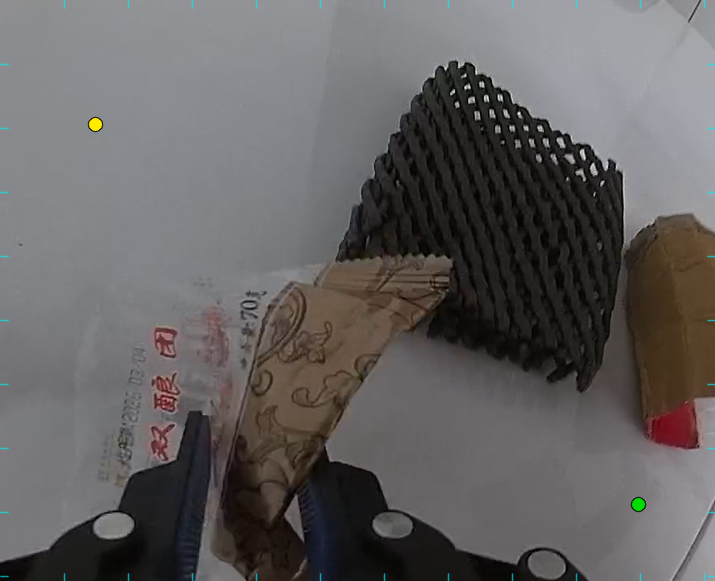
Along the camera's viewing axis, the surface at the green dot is 0.166 m out.
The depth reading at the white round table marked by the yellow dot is 0.198 m.
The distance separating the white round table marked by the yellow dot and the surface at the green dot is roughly 0.283 m.
